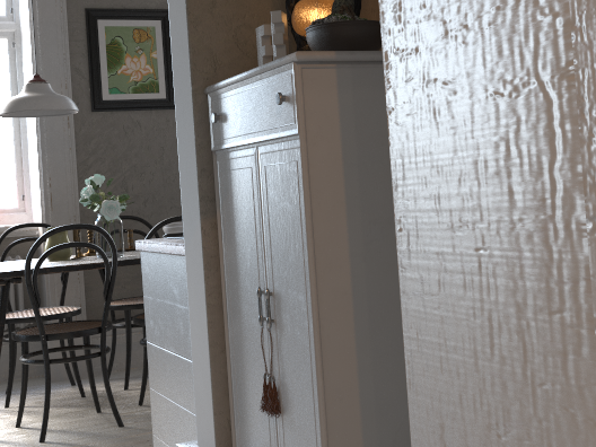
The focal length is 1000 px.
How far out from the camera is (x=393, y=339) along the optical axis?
2241 mm

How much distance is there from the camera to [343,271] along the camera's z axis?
2.19 metres

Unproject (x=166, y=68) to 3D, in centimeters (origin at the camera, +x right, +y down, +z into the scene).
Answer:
(-80, -95, 616)

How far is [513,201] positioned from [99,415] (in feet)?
14.2

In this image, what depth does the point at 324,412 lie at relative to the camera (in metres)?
2.17

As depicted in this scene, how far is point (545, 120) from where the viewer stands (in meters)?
0.71

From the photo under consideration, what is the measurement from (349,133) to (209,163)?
0.66 metres

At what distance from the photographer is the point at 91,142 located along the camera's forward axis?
600 cm

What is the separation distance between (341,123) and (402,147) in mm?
1283

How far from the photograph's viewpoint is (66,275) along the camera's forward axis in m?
5.67

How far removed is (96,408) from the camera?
4.92m

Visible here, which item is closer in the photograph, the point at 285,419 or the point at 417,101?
the point at 417,101

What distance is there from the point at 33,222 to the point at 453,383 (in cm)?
513

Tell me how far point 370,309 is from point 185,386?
1.15 metres

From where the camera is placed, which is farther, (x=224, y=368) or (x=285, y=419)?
(x=224, y=368)

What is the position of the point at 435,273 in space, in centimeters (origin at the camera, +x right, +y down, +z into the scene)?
(12, 4, 88)

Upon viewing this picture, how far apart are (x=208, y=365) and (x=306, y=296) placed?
66 centimetres

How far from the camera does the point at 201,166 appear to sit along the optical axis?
108 inches

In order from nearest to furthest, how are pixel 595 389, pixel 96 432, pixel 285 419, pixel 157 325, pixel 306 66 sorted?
1. pixel 595 389
2. pixel 306 66
3. pixel 285 419
4. pixel 157 325
5. pixel 96 432

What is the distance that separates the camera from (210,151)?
2753 mm

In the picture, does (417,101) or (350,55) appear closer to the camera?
(417,101)

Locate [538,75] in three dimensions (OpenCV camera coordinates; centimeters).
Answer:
(18, -11, 71)

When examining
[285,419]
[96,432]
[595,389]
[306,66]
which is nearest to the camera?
[595,389]
